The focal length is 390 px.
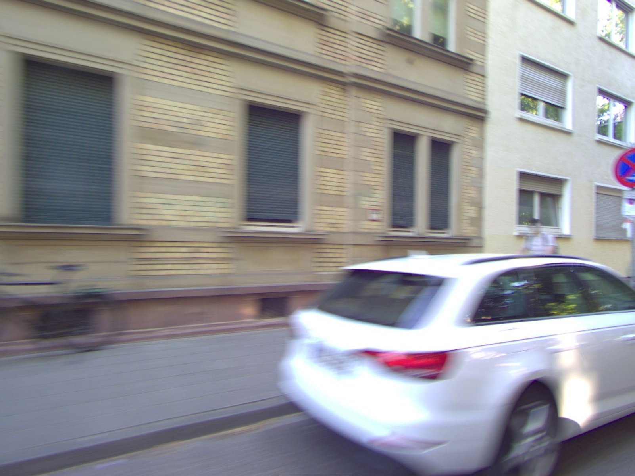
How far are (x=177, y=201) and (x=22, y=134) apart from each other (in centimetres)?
192

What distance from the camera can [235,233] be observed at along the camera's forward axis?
230 inches

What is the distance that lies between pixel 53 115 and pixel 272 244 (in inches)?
130

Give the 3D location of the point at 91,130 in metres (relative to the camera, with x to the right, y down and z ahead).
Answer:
(-2.94, -1.35, 5.12)

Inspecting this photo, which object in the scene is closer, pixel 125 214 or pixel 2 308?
pixel 2 308

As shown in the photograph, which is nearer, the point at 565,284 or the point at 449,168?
the point at 565,284

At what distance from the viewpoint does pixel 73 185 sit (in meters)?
5.02

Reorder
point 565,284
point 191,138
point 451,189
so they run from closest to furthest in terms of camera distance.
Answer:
1. point 565,284
2. point 191,138
3. point 451,189

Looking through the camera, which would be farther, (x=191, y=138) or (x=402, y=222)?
(x=402, y=222)

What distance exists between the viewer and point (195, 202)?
5664mm

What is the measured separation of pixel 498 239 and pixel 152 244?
7387mm

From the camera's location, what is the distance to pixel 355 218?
6.98 meters

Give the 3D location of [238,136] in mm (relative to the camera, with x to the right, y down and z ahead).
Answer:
(-1207, -1484, 5973)

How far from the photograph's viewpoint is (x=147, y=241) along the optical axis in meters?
5.34

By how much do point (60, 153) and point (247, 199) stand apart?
2.52 metres

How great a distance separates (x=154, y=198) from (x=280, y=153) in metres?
2.13

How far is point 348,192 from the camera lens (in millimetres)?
6925

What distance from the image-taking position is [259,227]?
6.31 meters

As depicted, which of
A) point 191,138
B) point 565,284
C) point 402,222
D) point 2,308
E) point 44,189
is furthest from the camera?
point 402,222

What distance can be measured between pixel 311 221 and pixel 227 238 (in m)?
1.48

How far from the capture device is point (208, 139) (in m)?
5.77

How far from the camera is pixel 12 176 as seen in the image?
469 centimetres

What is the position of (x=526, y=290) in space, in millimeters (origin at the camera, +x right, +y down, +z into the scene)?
(1454, 355, 2707)
